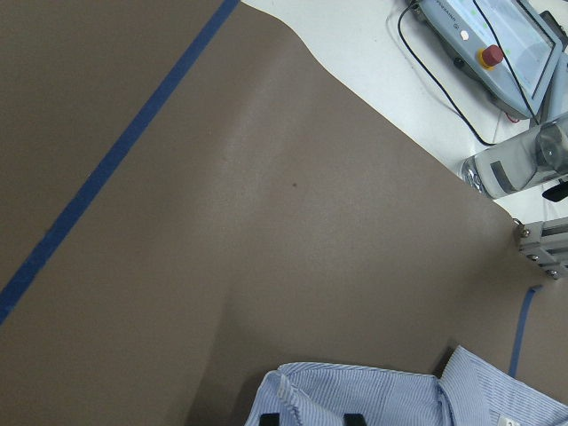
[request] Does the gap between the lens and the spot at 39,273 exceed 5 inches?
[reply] yes
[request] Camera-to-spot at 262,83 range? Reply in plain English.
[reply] Seen from the camera, the spot at 262,83 lies at a depth of 13.3 inches.
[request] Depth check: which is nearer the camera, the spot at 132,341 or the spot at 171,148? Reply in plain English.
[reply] Of the spot at 132,341 and the spot at 171,148, the shallower in depth is the spot at 132,341.
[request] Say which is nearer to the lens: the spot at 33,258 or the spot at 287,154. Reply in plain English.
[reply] When the spot at 33,258 and the spot at 287,154 are compared by distance to the camera, the closer is the spot at 33,258.
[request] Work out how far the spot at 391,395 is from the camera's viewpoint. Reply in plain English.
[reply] The z-distance from the camera to the spot at 391,395 is 12.8 inches.
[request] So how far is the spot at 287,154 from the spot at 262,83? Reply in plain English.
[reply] As the crow flies, the spot at 287,154 to the spot at 262,83 is 2.5 inches.
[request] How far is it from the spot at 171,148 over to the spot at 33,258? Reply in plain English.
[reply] The spot at 171,148 and the spot at 33,258 sit about 4.4 inches from each other.
